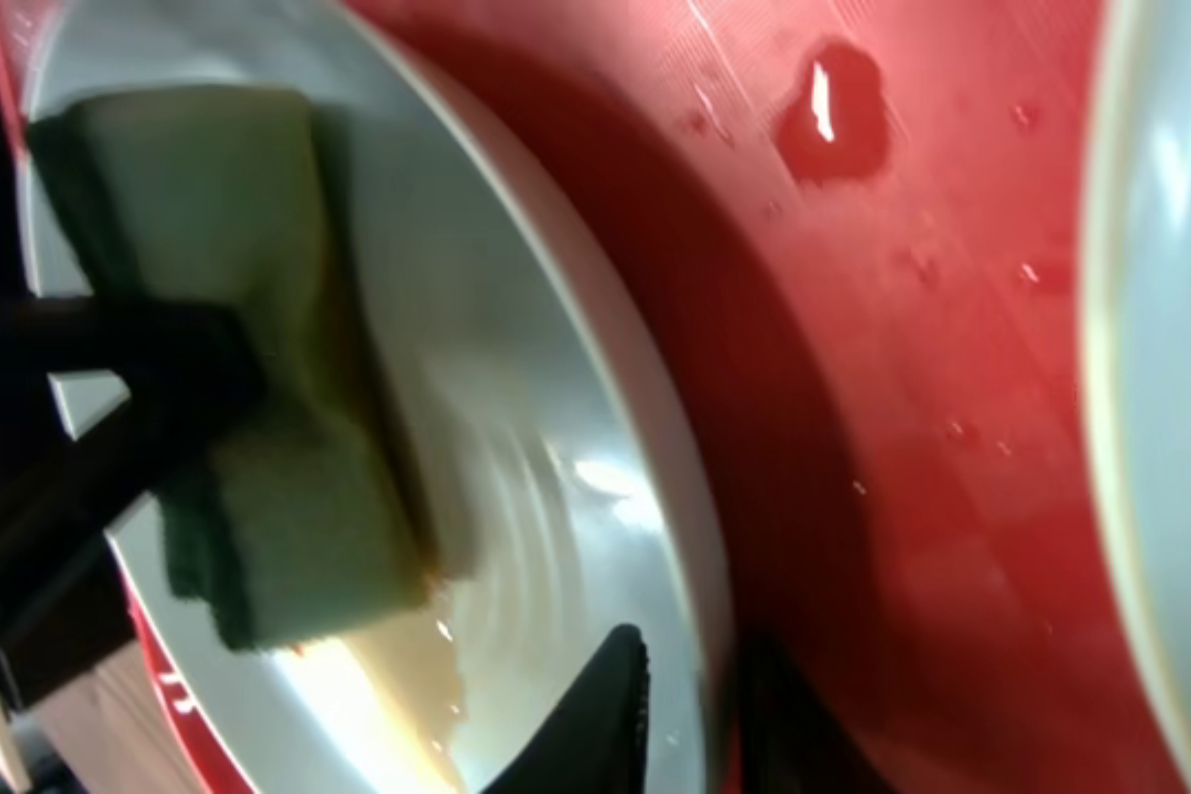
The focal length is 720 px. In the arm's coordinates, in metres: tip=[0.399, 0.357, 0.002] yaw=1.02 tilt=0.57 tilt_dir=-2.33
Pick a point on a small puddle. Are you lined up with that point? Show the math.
Small puddle: pixel (832, 111)
Where the gripper would land: (697, 651)
Gap right in the picture ~ 0.013 m
Gap up in the picture ~ 0.068 m
Picture right, in the arm's axes = (cos(yaw), sin(yaw)) = (cos(1.02), sin(1.02)) = (0.523, 0.852)
Picture up, in the arm's axes = (-sin(yaw), cos(yaw)) = (-0.852, 0.523)
Move = gap right * picture right + gap up * picture up = 0.013 * (0.523, 0.852) + 0.068 * (-0.852, 0.523) = (-0.051, 0.047) m
Target = tip + move = (0.399, 0.357) + (-0.051, 0.047) = (0.348, 0.404) m
Distance to move = sqrt((-0.051)**2 + 0.047**2) = 0.069 m
Lined up (within 0.02 m)? 0.069 >= 0.02, so no
